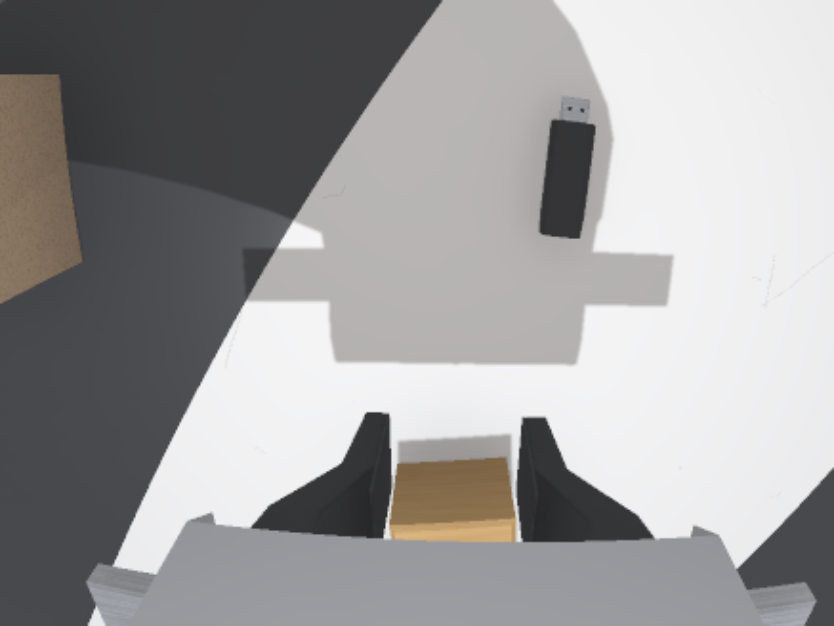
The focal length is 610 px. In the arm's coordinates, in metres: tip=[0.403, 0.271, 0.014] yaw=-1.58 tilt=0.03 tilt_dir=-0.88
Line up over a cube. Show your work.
Cube: at (453, 500)
Going straight down, the gripper lands at: (452, 363)
Gap right in the image ≈ 0.001 m
Gap up in the image ≈ -0.036 m
Image right, in the arm's axes = (cos(yaw), sin(yaw)) = (cos(-1.58), sin(-1.58)) = (-0.009, -1.000)
Image up, in the arm's axes = (-sin(yaw), cos(yaw)) = (1.000, -0.009)
Move = gap right * image right + gap up * image up = 0.001 * (-0.009, -1.000) + (-0.036) * (1.000, -0.009) = (-0.036, -0.001) m
Target = tip + move = (0.403, 0.271) + (-0.036, -0.001) = (0.367, 0.270) m
Length of the move = sqrt((-0.036)^2 + (-0.001)^2) = 0.036 m
Lined up to begin with (within 0.02 m)? 0.036 >= 0.02, so no
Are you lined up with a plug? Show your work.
Plug: at (567, 170)
Going straight down, the gripper lands at: (452, 363)
Gap right in the image ≈ 0.031 m
Gap up in the image ≈ 0.063 m
Image right, in the arm's axes = (cos(yaw), sin(yaw)) = (cos(-1.58), sin(-1.58)) = (-0.009, -1.000)
Image up, in the arm's axes = (-sin(yaw), cos(yaw)) = (1.000, -0.009)
Move = gap right * image right + gap up * image up = 0.031 * (-0.009, -1.000) + 0.063 * (1.000, -0.009) = (0.063, -0.032) m
Target = tip + move = (0.403, 0.271) + (0.063, -0.032) = (0.466, 0.239) m
Length of the move = sqrt(0.063^2 + (-0.032)^2) = 0.071 m
Lined up (within 0.02 m)? 0.071 >= 0.02, so no
